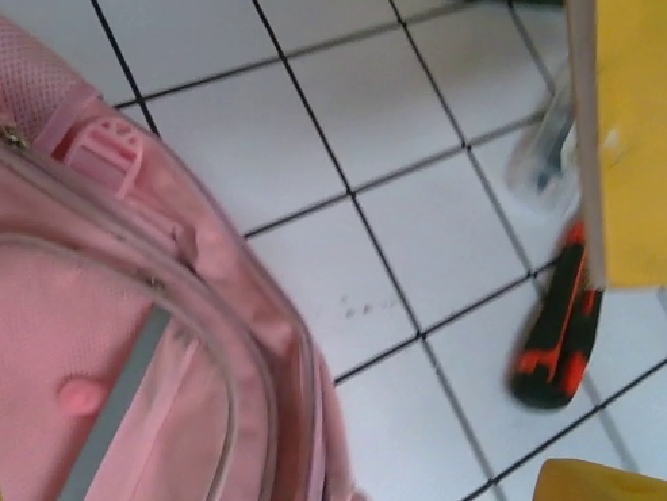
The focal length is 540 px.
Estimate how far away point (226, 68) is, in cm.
33.5
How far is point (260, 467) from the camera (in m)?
0.239
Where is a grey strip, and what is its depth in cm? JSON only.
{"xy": [104, 429], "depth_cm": 21.7}
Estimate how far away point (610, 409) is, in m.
0.362
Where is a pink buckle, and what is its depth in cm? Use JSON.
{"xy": [104, 152], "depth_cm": 25.6}
